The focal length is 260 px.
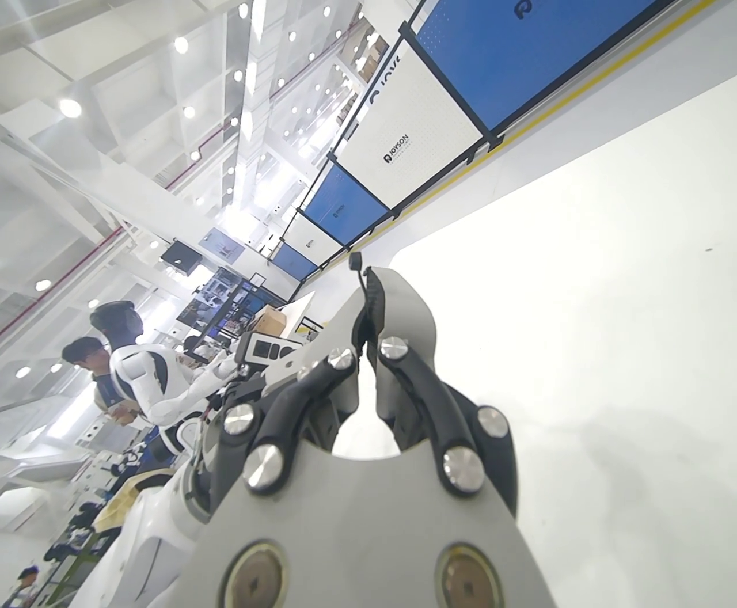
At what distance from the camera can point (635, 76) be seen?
1.42 m

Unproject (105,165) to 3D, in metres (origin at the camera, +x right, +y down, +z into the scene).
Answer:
(-3.463, -1.483, 3.150)

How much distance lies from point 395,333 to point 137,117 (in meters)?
5.22

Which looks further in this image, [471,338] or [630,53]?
[630,53]

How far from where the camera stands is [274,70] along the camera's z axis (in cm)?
445.6

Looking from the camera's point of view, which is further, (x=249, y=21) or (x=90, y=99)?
(x=249, y=21)

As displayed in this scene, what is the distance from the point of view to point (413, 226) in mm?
2701

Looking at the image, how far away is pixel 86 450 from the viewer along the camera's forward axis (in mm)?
3248

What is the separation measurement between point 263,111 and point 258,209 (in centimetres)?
180.7

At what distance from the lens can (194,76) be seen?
143.92 inches

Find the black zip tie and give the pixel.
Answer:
[357,262]

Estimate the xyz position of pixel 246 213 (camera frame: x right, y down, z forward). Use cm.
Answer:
(-291.9, -150.3, 535.2)

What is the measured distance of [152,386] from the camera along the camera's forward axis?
107.9 centimetres

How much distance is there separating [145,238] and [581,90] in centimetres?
577.4

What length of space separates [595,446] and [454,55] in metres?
2.51

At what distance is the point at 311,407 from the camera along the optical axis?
0.08m

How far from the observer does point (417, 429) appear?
7.6 cm

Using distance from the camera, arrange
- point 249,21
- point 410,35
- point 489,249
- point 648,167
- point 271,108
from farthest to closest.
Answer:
point 271,108
point 249,21
point 410,35
point 489,249
point 648,167
